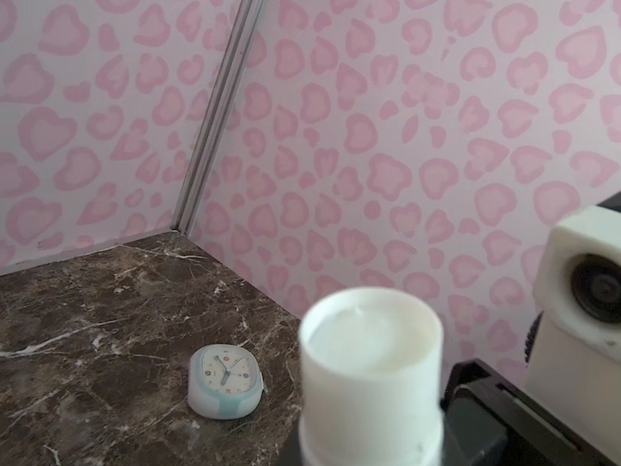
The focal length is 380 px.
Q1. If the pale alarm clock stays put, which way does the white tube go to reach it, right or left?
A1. left

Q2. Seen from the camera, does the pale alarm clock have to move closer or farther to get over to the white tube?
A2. closer

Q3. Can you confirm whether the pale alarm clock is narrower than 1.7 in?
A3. no

